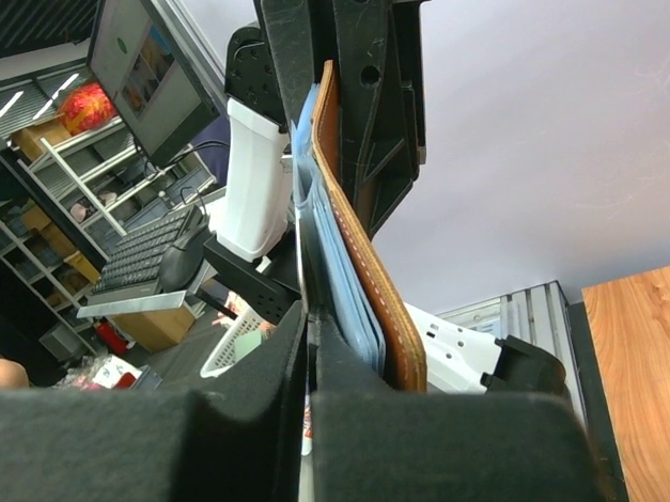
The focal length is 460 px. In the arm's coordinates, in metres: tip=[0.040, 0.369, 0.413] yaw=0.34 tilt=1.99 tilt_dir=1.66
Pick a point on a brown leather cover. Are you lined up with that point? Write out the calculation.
Brown leather cover: at (405, 360)
Going straight down, the gripper lands: below the image
Offset right in the image ~ 0.025 m
Offset up in the image ~ -0.040 m (measured in the arm's xy plane; from this camera angle, the point appears above the landing spot)
Image right, in the arm's axes = (cos(yaw), sin(yaw)) = (cos(0.34), sin(0.34)) = (0.943, 0.333)
Image up, in the arm's axes = (-sin(yaw), cos(yaw)) = (-0.333, 0.943)
Move = offset right * image right + offset up * image up = 0.025 * (0.943, 0.333) + (-0.040) * (-0.333, 0.943) = (0.037, -0.029) m
New position = tip + move = (0.040, 0.369) + (0.037, -0.029) = (0.077, 0.340) m
Distance to move = sqrt(0.037**2 + (-0.029)**2) = 0.047 m
Lined up (within 0.02 m)? 0.047 >= 0.02, so no
